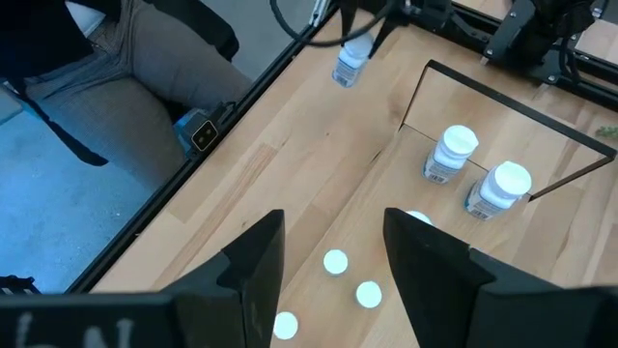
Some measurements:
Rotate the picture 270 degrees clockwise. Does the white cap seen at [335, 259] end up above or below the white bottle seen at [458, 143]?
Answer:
below
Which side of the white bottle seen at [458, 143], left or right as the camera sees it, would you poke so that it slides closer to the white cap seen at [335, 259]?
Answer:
right
